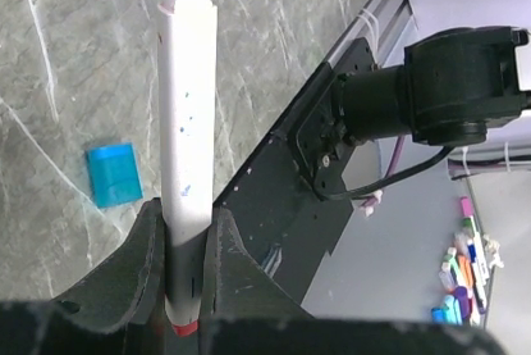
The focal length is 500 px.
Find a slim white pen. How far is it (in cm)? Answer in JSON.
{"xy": [187, 26], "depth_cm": 9.9}
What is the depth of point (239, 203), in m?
0.348
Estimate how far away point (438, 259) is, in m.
0.652
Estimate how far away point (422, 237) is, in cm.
61.9
